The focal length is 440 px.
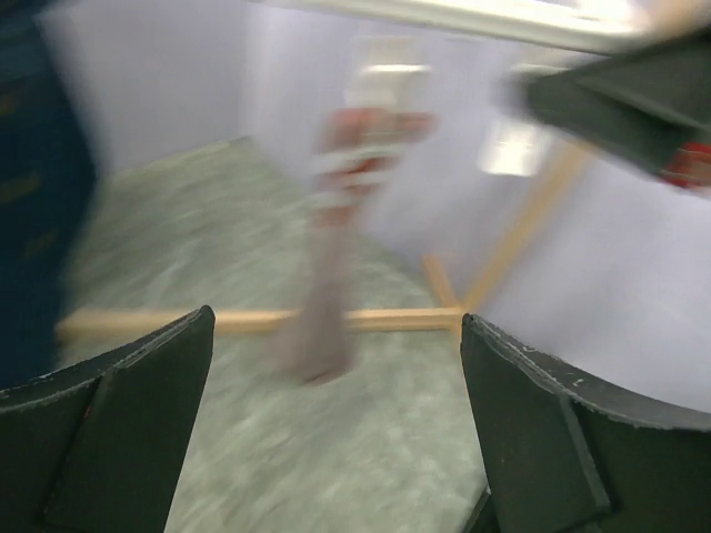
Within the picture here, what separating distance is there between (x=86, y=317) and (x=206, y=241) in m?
0.198

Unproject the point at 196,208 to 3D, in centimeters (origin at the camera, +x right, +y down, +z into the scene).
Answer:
(-25.6, -9.9, 70.3)

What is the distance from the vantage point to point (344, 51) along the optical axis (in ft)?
2.180

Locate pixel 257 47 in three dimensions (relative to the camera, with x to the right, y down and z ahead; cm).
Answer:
(-17.1, -39.2, 76.2)

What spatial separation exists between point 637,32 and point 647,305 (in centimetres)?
48.1

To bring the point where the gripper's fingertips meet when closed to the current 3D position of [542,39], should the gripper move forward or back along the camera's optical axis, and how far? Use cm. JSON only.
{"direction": "forward", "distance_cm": 4.9}

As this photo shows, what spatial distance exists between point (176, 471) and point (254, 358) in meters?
0.437

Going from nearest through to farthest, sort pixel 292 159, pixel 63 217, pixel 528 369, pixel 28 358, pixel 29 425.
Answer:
pixel 29 425 → pixel 528 369 → pixel 28 358 → pixel 63 217 → pixel 292 159

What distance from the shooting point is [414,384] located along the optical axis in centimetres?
58.3

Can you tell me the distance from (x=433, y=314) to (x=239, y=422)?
31.0 centimetres

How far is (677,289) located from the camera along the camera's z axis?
0.539 meters

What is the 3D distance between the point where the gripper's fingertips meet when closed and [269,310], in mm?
469

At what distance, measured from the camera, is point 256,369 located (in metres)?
0.534

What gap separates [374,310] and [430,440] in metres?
0.203

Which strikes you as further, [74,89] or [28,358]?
[74,89]

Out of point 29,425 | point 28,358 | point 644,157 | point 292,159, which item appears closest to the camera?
point 29,425

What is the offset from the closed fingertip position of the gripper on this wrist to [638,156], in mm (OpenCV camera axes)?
(130, -67, 39)

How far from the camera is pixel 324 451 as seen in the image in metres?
0.488

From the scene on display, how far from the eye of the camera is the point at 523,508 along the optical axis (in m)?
0.093

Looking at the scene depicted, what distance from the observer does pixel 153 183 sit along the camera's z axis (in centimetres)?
71.5

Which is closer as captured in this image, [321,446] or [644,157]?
[644,157]

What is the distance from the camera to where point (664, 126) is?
0.600 ft

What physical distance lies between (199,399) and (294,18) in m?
0.712

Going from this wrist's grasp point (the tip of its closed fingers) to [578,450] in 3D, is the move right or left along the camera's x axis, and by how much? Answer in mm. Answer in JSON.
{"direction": "right", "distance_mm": 43}

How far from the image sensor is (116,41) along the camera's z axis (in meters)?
0.593

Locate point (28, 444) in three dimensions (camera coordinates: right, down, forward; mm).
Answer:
(-49, 26, 65)

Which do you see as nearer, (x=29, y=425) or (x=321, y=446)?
(x=29, y=425)
